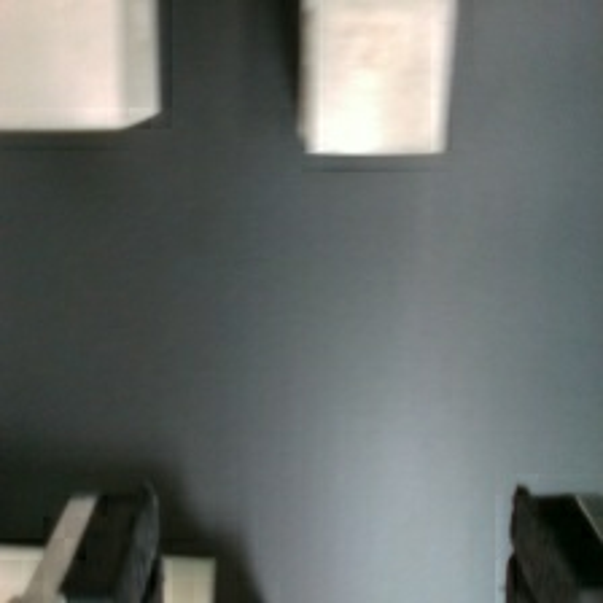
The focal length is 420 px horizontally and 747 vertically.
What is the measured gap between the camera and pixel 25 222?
121mm

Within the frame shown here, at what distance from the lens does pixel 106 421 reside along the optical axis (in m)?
0.131

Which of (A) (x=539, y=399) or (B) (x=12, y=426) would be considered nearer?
(B) (x=12, y=426)

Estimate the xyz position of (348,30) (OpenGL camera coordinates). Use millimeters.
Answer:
(9, 33, -93)

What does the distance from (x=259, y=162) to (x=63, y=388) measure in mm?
70

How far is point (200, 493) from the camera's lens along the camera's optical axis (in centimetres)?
14.0

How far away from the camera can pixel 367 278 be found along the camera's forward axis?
0.136 metres

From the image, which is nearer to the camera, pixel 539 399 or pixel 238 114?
pixel 238 114

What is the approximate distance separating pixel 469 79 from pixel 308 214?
5.3 centimetres

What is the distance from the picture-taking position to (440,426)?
0.147 meters

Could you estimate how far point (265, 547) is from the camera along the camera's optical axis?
0.481ft

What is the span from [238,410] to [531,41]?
11.0 cm

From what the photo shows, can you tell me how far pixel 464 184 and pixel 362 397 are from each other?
0.050 m

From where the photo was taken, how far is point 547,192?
13.7cm

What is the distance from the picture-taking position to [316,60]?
94 mm

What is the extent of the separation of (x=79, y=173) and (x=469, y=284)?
121 mm

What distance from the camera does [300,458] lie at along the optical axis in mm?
143

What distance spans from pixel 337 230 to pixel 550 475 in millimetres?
95

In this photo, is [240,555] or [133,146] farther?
[240,555]

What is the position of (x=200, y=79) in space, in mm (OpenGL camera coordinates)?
(-30, 35, -120)

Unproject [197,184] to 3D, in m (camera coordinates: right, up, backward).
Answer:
(-0.032, 0.019, -0.126)
